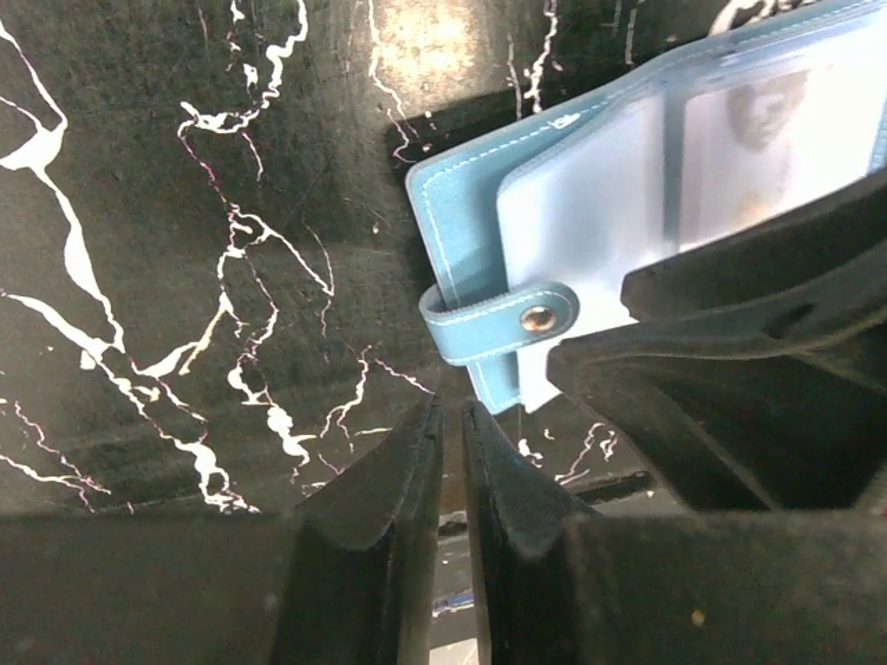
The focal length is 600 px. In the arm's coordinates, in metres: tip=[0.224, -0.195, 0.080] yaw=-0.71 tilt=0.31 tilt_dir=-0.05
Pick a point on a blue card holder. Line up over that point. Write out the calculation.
Blue card holder: pixel (516, 297)
Where the gripper would land: (420, 319)
Gap right in the picture ≈ 0.026 m
Gap up in the picture ≈ 0.012 m
Picture right, in the arm's axes = (cos(yaw), sin(yaw)) = (cos(-0.71), sin(-0.71)) = (0.758, -0.652)
Picture up, in the arm's axes = (-sin(yaw), cos(yaw)) = (0.652, 0.758)
Move = gap right * picture right + gap up * picture up = 0.026 * (0.758, -0.652) + 0.012 * (0.652, 0.758) = (0.028, -0.008) m
Goal = tip + move = (0.224, -0.195) + (0.028, -0.008) = (0.252, -0.203) m
Distance to move = sqrt(0.028^2 + (-0.008)^2) = 0.029 m
Lined up already (within 0.02 m)? 0.029 >= 0.02, so no
